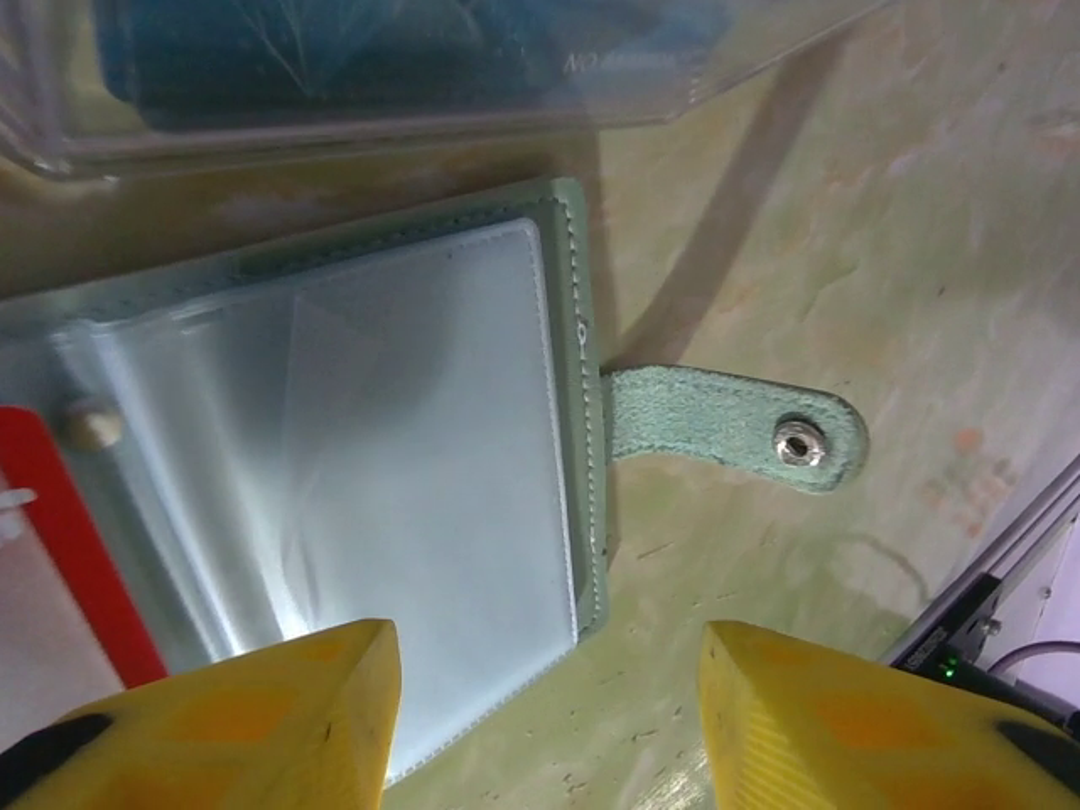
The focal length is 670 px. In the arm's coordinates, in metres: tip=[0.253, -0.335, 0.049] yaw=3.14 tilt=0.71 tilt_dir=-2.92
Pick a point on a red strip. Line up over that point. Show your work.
Red strip: at (31, 464)
Spot straight below the gripper: (449, 534)
Offset right in the picture ~ -0.053 m
Offset up in the picture ~ 0.030 m
Picture right, in the arm's axes = (cos(yaw), sin(yaw)) = (cos(3.14), sin(3.14)) = (-1.000, 0.002)
Picture up, in the arm's axes = (-sin(yaw), cos(yaw)) = (-0.002, -1.000)
Move = offset right * picture right + offset up * picture up = -0.053 * (-1.000, 0.002) + 0.030 * (-0.002, -1.000) = (0.053, -0.030) m
Goal = tip + move = (0.253, -0.335) + (0.053, -0.030) = (0.306, -0.365) m
Distance to move = sqrt(0.053**2 + (-0.030)**2) = 0.061 m
Lined up before moving (within 0.02 m)? 0.061 >= 0.02, so no
